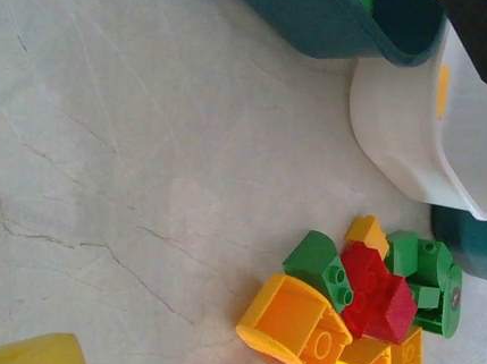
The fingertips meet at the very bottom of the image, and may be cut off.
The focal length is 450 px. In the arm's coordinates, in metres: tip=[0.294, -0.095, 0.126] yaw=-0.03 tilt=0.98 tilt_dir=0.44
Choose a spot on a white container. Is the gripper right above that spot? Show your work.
White container: at (435, 129)
Spot straight below the gripper: (62, 275)
Offset right in the image ≈ 0.163 m
Offset up in the image ≈ 0.056 m
Image right, in the arm's axes = (cos(yaw), sin(yaw)) = (cos(-0.03), sin(-0.03)) = (1.000, -0.030)
Image up, in the arm's axes = (-sin(yaw), cos(yaw)) = (0.030, 1.000)
Move = offset right × image right + offset up × image up = 0.163 × (1.000, -0.030) + 0.056 × (0.030, 1.000) = (0.165, 0.051) m
New position = tip + move = (0.294, -0.095) + (0.165, 0.051) = (0.459, -0.044) m
Distance to move = √(0.165² + 0.051²) = 0.173 m
Lined up (within 0.02 m)? 0.173 ≥ 0.02, so no
